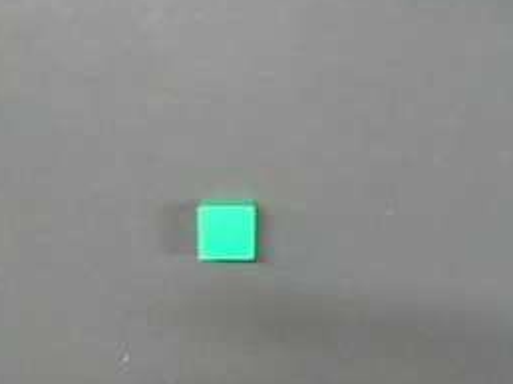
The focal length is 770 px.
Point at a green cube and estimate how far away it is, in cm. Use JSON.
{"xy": [227, 223], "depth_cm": 51.3}
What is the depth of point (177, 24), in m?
0.50
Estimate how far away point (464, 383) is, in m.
0.56
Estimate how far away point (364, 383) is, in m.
0.56
